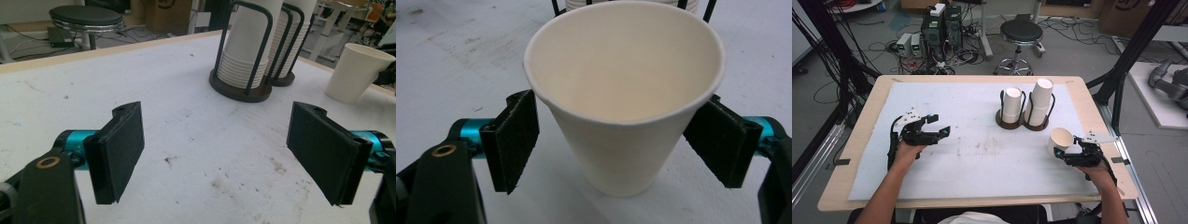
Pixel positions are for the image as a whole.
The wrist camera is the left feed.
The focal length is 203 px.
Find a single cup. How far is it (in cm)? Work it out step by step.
Pixel: (354, 72)
Endpoints: (347, 103), (372, 48)
Size in pixels = √((372 − 347)² + (103 − 48)²) = 60 px
Physical size ≈ 10.6 cm
Depth = focal length × physical size ÷ size in pixels = 203 × 10.6 ÷ 60 = 35.9 cm
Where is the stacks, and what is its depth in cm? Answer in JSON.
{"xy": [246, 51], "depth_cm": 28.7}
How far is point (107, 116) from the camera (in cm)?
23.0
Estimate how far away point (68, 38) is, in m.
1.734
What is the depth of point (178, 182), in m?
0.176
